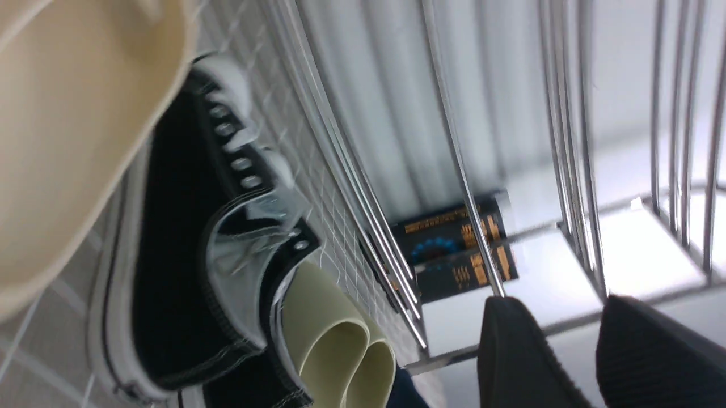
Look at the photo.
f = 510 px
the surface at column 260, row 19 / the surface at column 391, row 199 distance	18 inches.
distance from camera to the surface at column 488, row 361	4 inches.
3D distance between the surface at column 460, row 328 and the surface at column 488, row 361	43 inches.
